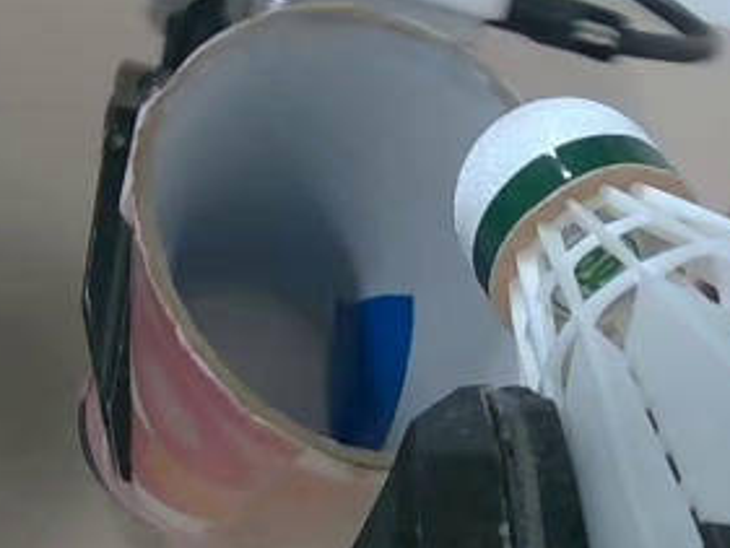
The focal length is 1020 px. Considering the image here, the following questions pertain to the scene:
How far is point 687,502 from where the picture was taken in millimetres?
67

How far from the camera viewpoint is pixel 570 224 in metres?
0.101

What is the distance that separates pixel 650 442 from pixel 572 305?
0.019 m

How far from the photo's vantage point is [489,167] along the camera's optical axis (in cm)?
11.3

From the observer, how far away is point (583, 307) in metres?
0.086

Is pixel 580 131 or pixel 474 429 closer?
pixel 474 429

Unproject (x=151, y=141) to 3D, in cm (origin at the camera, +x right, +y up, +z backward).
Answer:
(-3.4, 2.1, -16.6)

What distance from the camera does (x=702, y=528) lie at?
0.216 feet

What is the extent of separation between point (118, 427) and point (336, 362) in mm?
47

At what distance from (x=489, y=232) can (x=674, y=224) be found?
23 millimetres

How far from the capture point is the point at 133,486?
0.237 m

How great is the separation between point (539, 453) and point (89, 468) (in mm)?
211

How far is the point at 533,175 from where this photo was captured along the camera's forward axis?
10.6 cm

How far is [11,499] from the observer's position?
0.250 metres

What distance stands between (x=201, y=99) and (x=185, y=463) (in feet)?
0.238

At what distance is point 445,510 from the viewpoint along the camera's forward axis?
0.067 metres

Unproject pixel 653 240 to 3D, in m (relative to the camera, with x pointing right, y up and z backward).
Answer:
(0.027, 0.003, -0.093)

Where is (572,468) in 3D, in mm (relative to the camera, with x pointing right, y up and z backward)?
(15, -14, -72)
